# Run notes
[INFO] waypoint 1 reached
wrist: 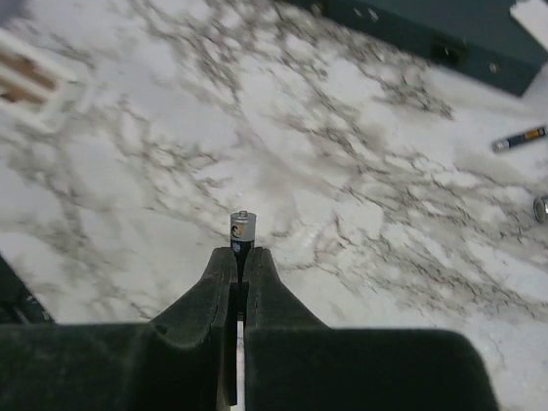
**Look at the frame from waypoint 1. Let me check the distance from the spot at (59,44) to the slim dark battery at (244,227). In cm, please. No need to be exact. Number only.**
47

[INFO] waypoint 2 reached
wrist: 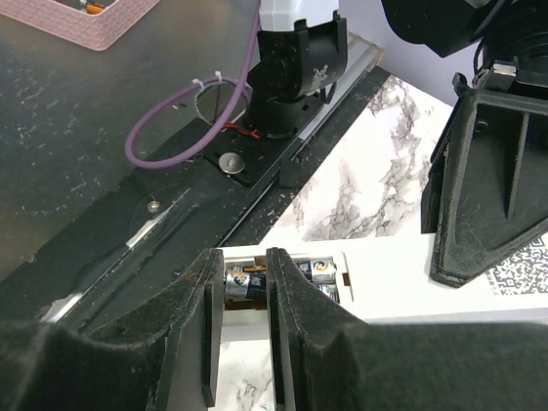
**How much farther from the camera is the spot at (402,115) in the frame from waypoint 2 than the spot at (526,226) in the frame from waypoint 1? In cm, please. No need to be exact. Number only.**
26

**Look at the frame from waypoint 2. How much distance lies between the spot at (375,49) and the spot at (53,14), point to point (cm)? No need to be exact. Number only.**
49

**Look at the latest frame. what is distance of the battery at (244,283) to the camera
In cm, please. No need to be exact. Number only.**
15

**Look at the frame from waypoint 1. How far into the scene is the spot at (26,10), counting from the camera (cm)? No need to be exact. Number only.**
51

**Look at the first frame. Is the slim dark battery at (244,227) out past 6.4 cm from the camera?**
yes

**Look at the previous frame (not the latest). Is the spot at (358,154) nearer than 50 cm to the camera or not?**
yes

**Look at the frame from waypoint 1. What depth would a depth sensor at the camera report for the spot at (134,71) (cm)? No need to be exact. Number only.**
43

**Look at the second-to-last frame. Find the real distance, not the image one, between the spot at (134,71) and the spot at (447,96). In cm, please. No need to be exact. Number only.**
33

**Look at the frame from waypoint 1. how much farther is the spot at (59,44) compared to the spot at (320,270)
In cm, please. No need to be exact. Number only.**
15

